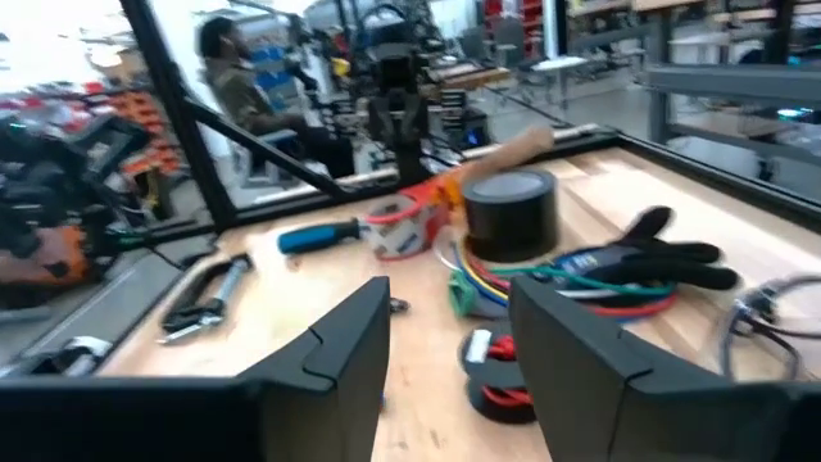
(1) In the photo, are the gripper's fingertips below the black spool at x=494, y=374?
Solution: No.
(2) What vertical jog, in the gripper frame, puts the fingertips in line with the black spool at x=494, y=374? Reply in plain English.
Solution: Nudge it 126 millimetres down.
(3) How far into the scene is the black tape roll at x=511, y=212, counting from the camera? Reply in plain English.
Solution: Approximately 427 millimetres.
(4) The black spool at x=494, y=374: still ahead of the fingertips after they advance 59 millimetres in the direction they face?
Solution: Yes.
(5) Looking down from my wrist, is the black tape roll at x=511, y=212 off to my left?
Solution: No.
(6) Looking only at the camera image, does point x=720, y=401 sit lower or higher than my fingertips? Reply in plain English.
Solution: In the camera image, point x=720, y=401 appears lower than the fingertips.
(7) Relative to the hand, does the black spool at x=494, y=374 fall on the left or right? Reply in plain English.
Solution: Right, as far as I can tell.
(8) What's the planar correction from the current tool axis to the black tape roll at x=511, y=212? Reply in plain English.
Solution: It's 93 millimetres right and 78 millimetres down.
